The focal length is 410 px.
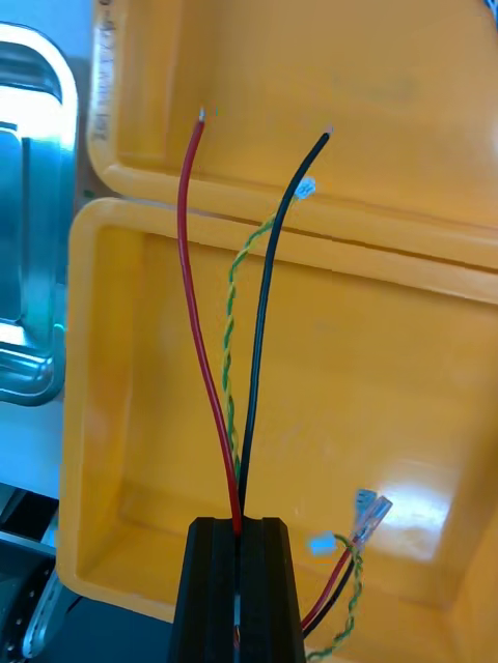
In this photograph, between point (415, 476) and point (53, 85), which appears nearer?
point (53, 85)

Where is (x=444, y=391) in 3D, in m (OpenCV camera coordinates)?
(0.147, 0.043, 0.294)

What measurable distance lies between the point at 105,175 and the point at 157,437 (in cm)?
21.4

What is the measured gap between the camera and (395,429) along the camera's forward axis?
30.9 cm

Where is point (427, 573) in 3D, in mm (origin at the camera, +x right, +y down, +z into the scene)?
(160, 206, 344)

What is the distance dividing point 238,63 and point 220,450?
27.9 centimetres

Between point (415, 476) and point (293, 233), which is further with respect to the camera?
point (415, 476)

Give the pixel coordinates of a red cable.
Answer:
[194,312]

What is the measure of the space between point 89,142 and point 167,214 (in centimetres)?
5.6

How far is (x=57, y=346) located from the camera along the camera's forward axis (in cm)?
31.5

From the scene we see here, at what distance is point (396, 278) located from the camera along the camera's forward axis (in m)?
0.21

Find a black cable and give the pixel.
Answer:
(261, 311)

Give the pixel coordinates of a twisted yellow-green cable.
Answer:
(230, 298)

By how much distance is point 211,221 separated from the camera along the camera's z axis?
22.0 cm

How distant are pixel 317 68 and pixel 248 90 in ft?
0.14

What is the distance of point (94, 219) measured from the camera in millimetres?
230

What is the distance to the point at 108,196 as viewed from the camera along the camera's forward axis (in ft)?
0.96

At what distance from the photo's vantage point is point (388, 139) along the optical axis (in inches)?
9.86

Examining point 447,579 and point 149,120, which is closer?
point 149,120

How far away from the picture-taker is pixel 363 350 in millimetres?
294
